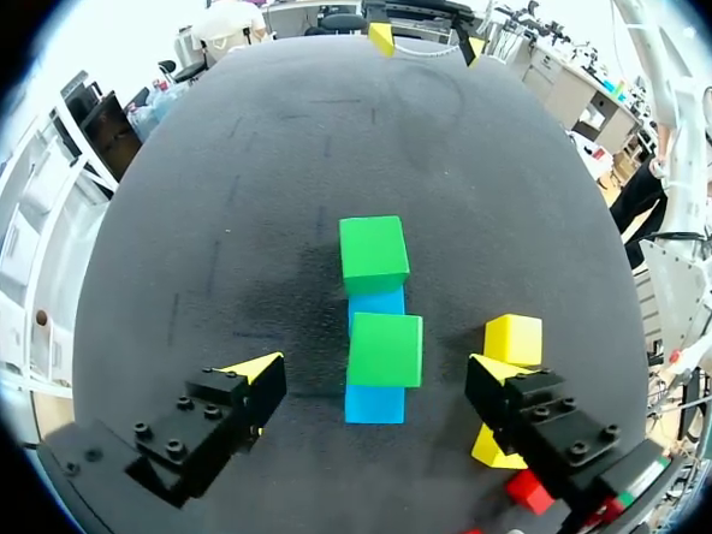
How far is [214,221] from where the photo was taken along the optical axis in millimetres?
192

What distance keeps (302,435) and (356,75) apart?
1.399ft

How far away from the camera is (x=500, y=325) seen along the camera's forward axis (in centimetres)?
13.9

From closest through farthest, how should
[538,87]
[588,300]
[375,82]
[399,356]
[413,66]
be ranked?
[399,356] < [588,300] < [375,82] < [413,66] < [538,87]

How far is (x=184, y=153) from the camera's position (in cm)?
23.2

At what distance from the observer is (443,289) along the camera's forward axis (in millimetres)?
172

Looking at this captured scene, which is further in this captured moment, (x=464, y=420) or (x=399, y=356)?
(x=464, y=420)

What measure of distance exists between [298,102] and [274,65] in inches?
6.96

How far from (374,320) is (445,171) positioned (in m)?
0.18

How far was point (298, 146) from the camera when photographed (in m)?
0.23

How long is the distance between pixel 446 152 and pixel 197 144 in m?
0.29

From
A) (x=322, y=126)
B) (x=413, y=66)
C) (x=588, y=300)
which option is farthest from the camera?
(x=413, y=66)

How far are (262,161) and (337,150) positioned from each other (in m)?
0.07

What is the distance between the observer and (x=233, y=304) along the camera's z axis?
0.17 meters

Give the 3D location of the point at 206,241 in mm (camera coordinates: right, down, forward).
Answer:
(-125, -21, 185)

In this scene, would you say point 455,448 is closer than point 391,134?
Yes

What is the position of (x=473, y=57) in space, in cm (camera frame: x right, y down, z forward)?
(11.9, -22.5, 17.8)

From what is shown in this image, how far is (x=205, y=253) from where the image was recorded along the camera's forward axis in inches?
7.10

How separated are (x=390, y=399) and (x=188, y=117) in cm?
42.6

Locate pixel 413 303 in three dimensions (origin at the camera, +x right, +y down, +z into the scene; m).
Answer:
(0.039, 0.025, 0.168)

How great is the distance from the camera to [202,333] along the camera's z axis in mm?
155

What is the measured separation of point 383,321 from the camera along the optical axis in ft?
0.34
